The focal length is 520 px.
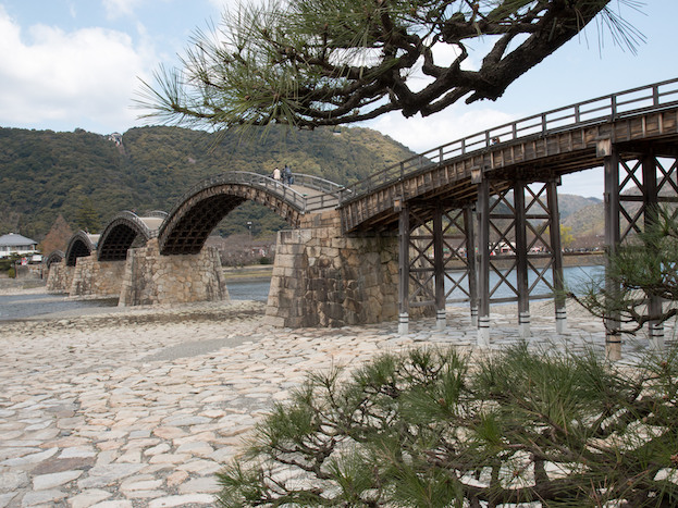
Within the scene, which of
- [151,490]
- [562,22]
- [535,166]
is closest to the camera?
[562,22]

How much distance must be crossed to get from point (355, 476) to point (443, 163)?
1137cm

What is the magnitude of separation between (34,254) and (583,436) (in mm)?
79220

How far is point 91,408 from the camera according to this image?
8030 millimetres

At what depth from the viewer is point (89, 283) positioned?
43385mm

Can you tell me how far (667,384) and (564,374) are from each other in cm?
37

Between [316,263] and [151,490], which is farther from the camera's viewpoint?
[316,263]

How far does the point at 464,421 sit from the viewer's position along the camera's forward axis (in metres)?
2.13

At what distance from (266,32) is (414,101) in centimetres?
121

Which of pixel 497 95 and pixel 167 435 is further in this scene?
pixel 167 435

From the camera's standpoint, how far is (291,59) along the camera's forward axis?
390 cm

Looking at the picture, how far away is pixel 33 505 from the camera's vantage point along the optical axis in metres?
4.75

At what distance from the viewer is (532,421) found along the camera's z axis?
78.2 inches

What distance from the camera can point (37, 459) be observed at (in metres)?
5.92

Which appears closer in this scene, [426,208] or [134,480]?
[134,480]

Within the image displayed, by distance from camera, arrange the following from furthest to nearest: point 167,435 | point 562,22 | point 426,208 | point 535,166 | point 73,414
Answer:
point 426,208 > point 535,166 > point 73,414 > point 167,435 > point 562,22

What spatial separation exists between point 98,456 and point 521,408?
5.56 meters

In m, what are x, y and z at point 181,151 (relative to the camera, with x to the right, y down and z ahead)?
(-24.30, -15.76, 79.91)

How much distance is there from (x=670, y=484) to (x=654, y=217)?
194 cm

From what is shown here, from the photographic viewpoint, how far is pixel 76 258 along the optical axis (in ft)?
163

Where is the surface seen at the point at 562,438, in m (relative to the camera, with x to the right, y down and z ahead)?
(0.79, 0.65, 1.82)

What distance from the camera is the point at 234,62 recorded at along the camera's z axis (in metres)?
4.07

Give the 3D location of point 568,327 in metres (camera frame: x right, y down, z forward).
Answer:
(5.93, 1.91, 13.26)
